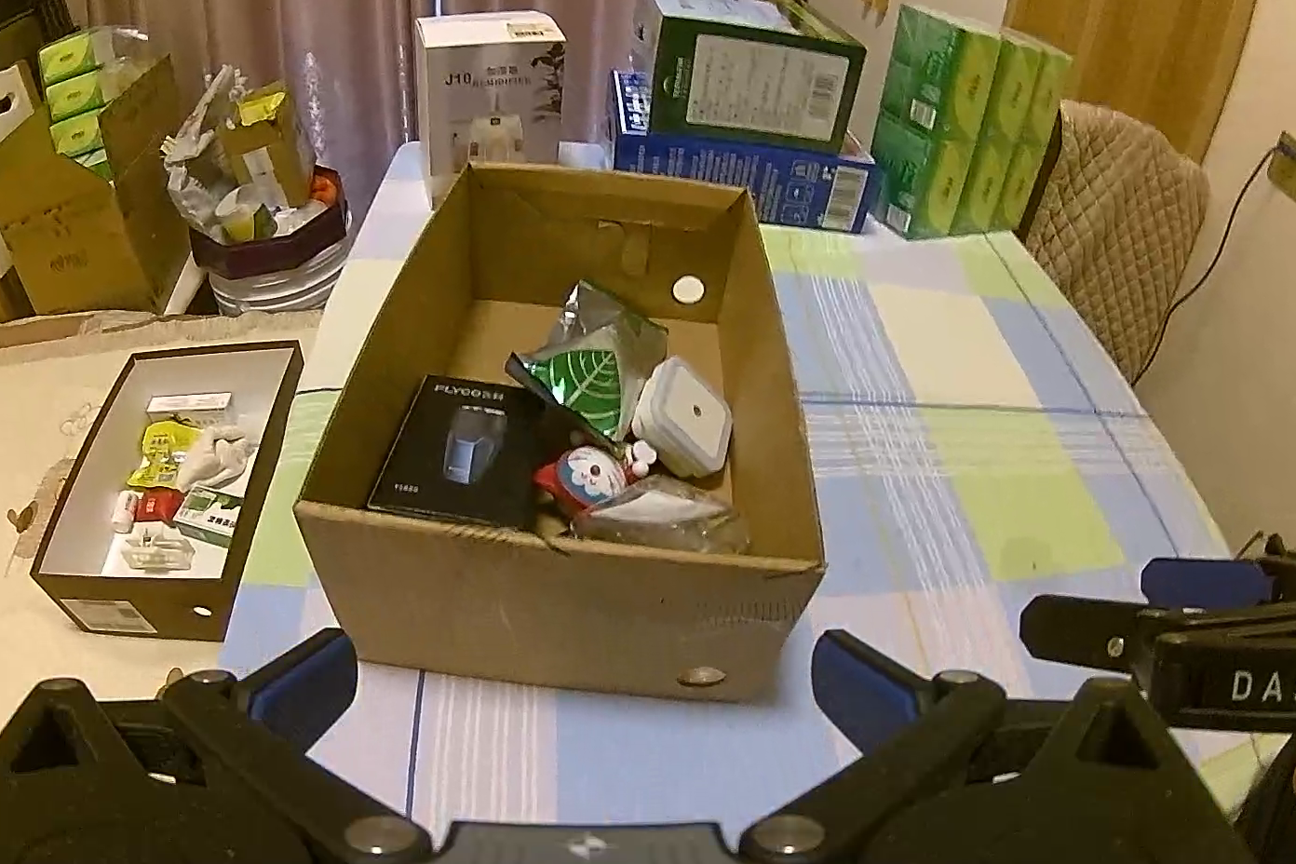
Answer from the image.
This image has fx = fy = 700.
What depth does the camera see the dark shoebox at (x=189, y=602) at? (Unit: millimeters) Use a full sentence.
The z-distance from the camera to the dark shoebox at (x=189, y=602) is 566 millimeters.
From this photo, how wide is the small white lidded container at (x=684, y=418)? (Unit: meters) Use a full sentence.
From the image, the width of the small white lidded container at (x=684, y=418) is estimated at 0.072 meters.
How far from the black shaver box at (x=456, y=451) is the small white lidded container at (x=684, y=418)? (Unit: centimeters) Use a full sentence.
A string stretched from the small white lidded container at (x=684, y=418) to the black shaver box at (x=456, y=451) would measure 14.1 centimeters.
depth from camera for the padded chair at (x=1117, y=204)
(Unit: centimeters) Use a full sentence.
The estimated depth of the padded chair at (x=1117, y=204) from the camera is 76.1 centimeters.
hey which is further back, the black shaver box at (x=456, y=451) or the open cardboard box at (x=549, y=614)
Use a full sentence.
Checking the black shaver box at (x=456, y=451) against the open cardboard box at (x=549, y=614), the farther from the camera turns out to be the black shaver box.
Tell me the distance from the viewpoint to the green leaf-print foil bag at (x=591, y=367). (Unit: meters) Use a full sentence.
The green leaf-print foil bag at (x=591, y=367) sits 0.420 meters from the camera.
